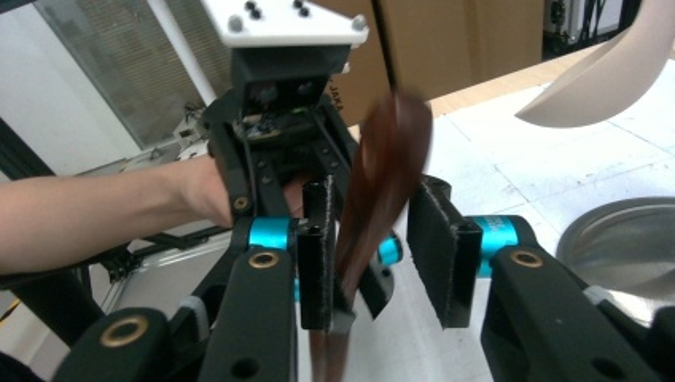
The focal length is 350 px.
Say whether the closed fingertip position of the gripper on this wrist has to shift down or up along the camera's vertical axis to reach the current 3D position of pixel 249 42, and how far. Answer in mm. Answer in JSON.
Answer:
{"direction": "up", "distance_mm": 68}

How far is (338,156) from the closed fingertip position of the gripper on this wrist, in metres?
0.077

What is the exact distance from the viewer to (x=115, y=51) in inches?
91.82

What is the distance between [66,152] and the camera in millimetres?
2682

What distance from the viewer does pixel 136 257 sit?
1.519 m

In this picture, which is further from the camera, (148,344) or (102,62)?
(102,62)

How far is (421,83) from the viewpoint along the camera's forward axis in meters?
1.772

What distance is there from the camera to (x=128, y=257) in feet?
4.922

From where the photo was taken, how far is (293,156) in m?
0.189

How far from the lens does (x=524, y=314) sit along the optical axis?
56 millimetres

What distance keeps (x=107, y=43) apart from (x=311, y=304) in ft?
9.486

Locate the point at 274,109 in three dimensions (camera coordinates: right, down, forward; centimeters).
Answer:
(-3.4, -4.3, 18.4)

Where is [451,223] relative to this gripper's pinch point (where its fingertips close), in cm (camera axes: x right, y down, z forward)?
(1.6, 0.1, -3.7)

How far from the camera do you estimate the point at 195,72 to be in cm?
198.9

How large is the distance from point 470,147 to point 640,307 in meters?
0.221

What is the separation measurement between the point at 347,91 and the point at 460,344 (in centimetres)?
174.0

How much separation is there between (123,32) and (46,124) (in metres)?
0.972

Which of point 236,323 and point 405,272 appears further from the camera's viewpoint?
point 405,272

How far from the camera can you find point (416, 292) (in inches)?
10.36

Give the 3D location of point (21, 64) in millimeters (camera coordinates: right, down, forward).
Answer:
(-2145, -852, 2334)

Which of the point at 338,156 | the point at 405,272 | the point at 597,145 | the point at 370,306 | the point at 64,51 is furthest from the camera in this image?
the point at 64,51

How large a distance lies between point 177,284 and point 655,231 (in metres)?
1.420

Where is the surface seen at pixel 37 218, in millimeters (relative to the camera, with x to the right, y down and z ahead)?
(-249, 24, 285)

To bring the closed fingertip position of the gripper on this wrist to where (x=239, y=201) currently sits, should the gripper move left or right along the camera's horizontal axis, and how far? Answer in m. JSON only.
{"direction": "left", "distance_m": 0.053}

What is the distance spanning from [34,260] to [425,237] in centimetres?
36.1

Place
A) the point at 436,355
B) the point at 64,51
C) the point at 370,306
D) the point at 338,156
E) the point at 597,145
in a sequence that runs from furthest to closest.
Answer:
the point at 64,51 → the point at 597,145 → the point at 436,355 → the point at 338,156 → the point at 370,306
